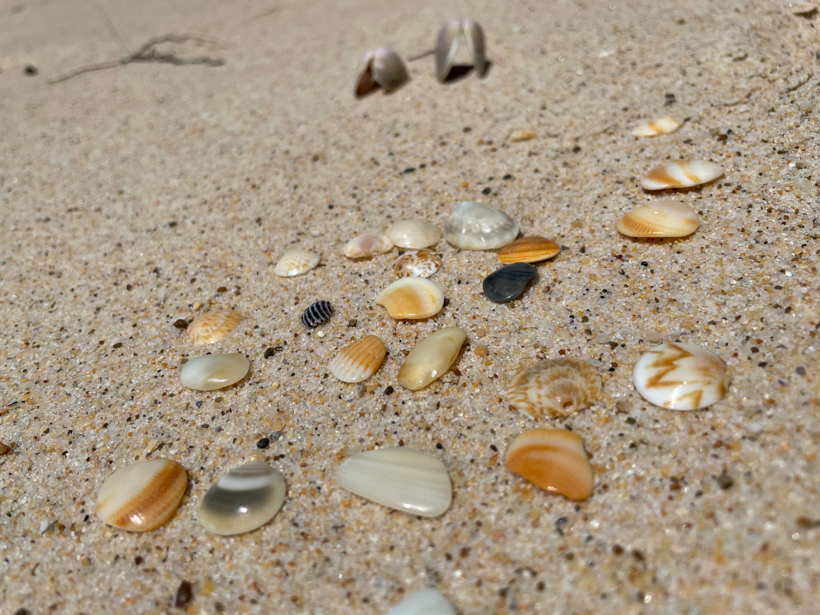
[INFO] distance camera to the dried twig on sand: 292 millimeters.
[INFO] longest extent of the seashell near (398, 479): 21 millimeters.
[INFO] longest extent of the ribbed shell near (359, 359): 13 millimeters.
